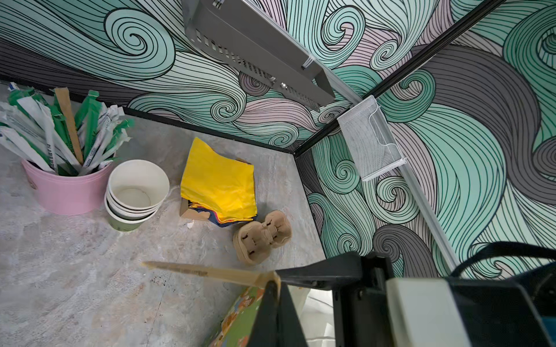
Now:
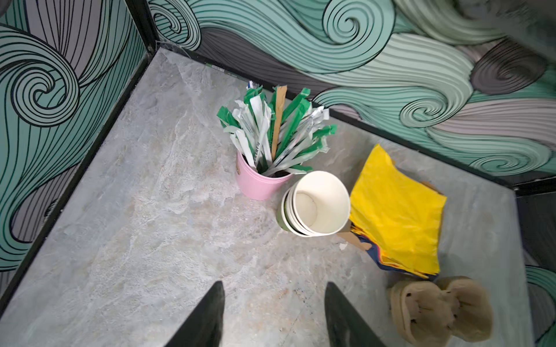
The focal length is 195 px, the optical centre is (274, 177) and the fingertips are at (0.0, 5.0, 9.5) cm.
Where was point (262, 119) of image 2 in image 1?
[43, 120]
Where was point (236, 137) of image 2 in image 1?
[8, 139]
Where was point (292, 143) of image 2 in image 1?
[96, 142]
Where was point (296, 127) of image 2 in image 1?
[97, 127]
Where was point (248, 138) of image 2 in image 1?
[28, 140]
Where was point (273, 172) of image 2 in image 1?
[84, 173]
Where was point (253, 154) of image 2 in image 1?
[46, 158]
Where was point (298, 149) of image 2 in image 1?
[103, 145]
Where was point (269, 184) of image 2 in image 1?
[81, 185]
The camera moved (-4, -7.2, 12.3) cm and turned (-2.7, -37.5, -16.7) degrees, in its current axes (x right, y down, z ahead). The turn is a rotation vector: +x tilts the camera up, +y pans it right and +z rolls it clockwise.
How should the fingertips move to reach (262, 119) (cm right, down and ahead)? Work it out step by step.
Same point in image 1: (43, 120)
Lens distortion: small
With the camera's turn undone = (43, 120) rotated by (2.7, 37.5, 16.7) degrees = (245, 101)
Parallax in y = 101 - 119 = -18 px
Pixels from centre = 101 - 177 = -76 px
Depth = (focal length * move down - pixels from centre * move ahead) / parallax = (195 * (-7.2) - (-76) * 12.3) / (-18) = (-1404 - (-934.8)) / (-18) = -469.2 / (-18) = 26.1 cm
Right of the camera ≈ -1.6 cm
Down from the camera ≈ -7.2 cm
From the fingertips = (right, down, depth) - fingertips = (-1.6, -7.2, 26.1) - (0.0, 5.0, 9.5) = (-1.6, -12.2, 16.6) cm
If I closed now, would that point be between the fingertips? no
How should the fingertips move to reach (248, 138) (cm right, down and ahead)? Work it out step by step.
Same point in image 1: (28, 140)
Lens distortion: small
With the camera's turn undone = (28, 140) rotated by (2.7, 37.5, 16.7) degrees = (236, 114)
Parallax in y = 114 - 138 = -24 px
Pixels from centre = 114 - 177 = -63 px
Depth = (focal length * move down - pixels from centre * move ahead) / parallax = (195 * (-7.2) - (-63) * 12.3) / (-24) = (-1404 - (-774.9)) / (-24) = -629.1 / (-24) = 26.2 cm
Right of the camera ≈ -3.5 cm
Down from the camera ≈ -4.8 cm
From the fingertips = (right, down, depth) - fingertips = (-3.5, -4.8, 26.2) - (0.0, 5.0, 9.5) = (-3.5, -9.8, 16.7) cm
If I closed now, would that point be between the fingertips? no
